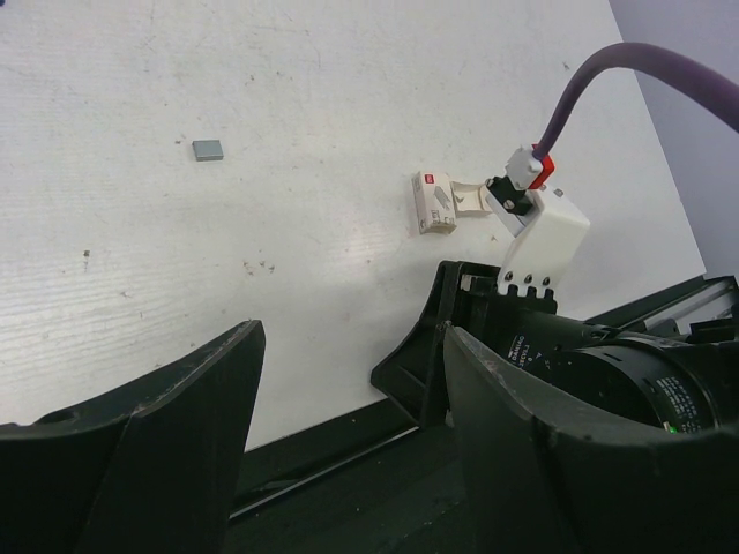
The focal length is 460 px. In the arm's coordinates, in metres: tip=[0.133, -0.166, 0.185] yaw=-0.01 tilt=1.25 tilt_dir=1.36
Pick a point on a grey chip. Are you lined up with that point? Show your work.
Grey chip: at (209, 150)
Spot straight below the gripper: (223, 376)
Offset right in the image ≈ -0.028 m
Offset up in the image ≈ 0.154 m
Image right, in the arm's axes = (cos(yaw), sin(yaw)) = (cos(-0.01), sin(-0.01)) = (1.000, -0.010)
Image up, in the arm's axes = (-sin(yaw), cos(yaw)) = (0.010, 1.000)
Move = offset right × image right + offset up × image up = -0.028 × (1.000, -0.010) + 0.154 × (0.010, 1.000) = (-0.026, 0.154) m
New position = tip + move = (0.133, -0.166) + (-0.026, 0.154) = (0.107, -0.012) m
Distance to move = √((-0.026)² + 0.154²) = 0.156 m
Lined up (within 0.02 m)? 0.156 ≥ 0.02, so no
